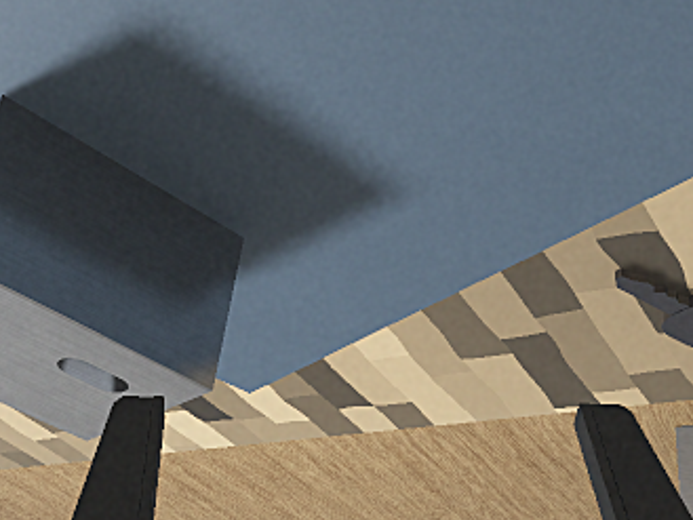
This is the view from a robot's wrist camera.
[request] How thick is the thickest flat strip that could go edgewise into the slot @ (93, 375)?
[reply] Approximately 0.4 inches
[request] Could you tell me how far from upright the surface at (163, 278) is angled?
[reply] Approximately 0°
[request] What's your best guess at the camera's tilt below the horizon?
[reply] Approximately 33°
